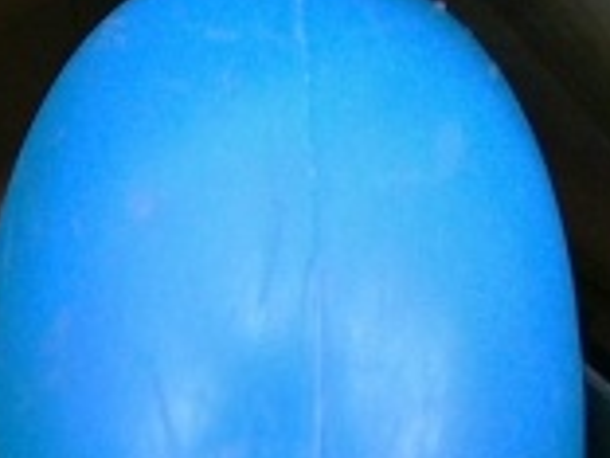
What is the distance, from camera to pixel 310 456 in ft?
0.229

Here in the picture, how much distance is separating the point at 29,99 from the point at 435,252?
0.528ft

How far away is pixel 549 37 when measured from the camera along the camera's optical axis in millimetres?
90

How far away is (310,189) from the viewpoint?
0.078m

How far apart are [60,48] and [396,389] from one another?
6.50 inches

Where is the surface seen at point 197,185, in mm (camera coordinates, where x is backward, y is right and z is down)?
(-77, -10, -4)

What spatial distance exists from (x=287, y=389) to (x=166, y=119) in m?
0.028

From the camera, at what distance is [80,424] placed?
0.070m

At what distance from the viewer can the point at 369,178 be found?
0.262ft

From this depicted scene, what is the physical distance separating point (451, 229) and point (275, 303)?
18 mm

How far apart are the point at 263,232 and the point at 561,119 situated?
1.24 inches

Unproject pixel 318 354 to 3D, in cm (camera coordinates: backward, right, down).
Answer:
(-7.3, 0.1, 1.1)

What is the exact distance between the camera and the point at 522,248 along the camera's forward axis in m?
0.084

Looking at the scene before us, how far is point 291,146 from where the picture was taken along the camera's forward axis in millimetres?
79

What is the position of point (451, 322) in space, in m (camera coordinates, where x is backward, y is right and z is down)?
(-0.078, 0.012, 0.008)

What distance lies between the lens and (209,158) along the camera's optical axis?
7.8 centimetres

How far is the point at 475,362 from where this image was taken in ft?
0.254

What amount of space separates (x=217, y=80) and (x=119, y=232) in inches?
0.70
